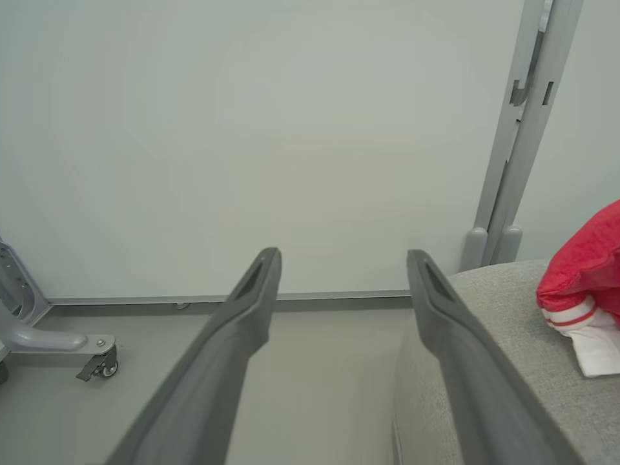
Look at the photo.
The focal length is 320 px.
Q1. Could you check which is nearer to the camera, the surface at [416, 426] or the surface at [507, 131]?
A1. the surface at [416, 426]

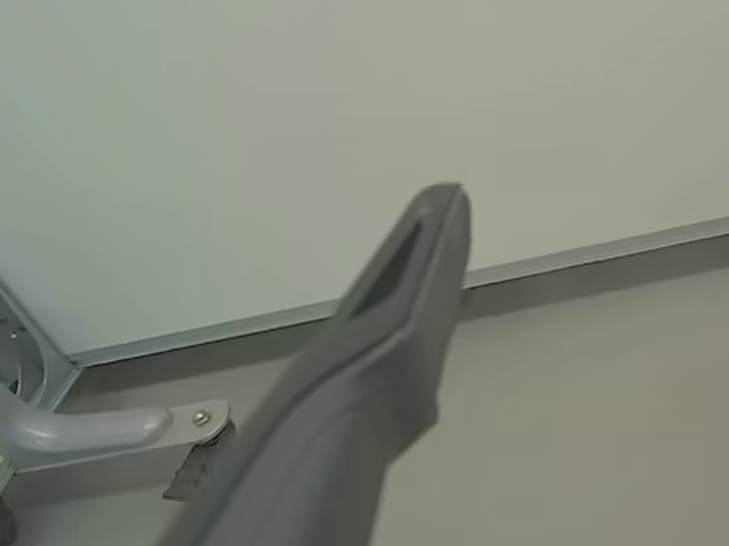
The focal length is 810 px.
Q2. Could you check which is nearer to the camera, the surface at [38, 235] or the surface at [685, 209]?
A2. the surface at [685, 209]

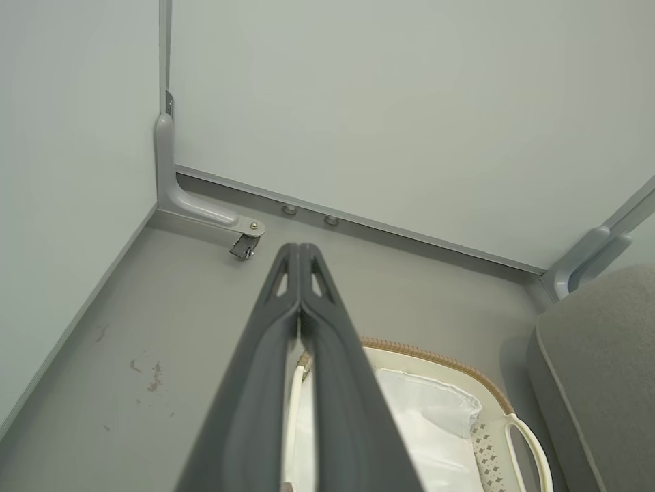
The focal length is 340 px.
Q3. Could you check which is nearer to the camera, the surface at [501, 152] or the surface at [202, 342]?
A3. the surface at [202, 342]

